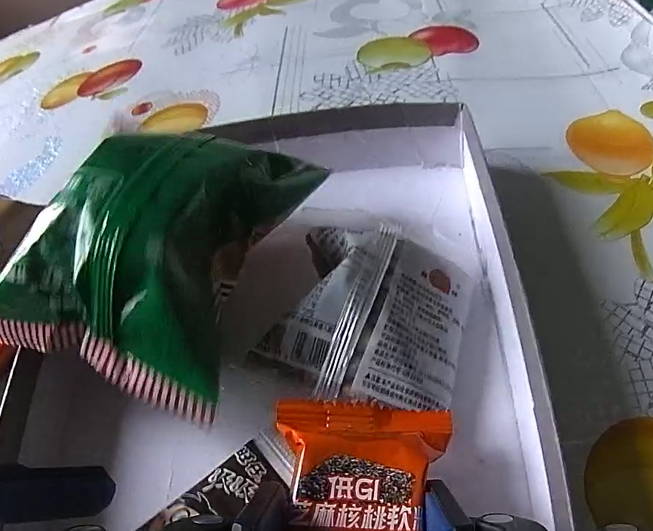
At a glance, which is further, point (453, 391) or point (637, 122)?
point (637, 122)

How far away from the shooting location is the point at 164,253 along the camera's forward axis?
0.179m

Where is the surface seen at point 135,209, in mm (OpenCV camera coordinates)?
(-66, -21, 186)

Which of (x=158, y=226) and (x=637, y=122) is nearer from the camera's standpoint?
(x=158, y=226)

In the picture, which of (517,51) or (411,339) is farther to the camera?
(517,51)

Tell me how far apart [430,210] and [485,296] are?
0.059 m

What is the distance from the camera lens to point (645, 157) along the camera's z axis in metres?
0.271

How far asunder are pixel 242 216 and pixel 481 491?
13.1 centimetres

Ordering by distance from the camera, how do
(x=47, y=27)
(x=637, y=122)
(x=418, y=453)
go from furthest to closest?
1. (x=47, y=27)
2. (x=637, y=122)
3. (x=418, y=453)

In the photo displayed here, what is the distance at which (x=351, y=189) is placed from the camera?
284 millimetres

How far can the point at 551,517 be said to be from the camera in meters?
0.137

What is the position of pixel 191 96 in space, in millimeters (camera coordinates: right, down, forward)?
(-98, -126, 392)

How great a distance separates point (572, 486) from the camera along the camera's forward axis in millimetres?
170

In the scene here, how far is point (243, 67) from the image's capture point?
1.339ft

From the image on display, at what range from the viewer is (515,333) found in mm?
183

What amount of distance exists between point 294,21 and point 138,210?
0.331 metres

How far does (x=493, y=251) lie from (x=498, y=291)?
0.017 metres

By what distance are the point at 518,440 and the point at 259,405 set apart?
9.7cm

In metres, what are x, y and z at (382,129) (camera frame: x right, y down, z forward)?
(0.028, -0.070, 0.280)

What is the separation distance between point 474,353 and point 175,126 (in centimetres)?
26.0

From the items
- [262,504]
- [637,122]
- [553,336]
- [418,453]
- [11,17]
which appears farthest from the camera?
[11,17]

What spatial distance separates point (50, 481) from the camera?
151 mm

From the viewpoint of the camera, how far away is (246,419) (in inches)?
8.06
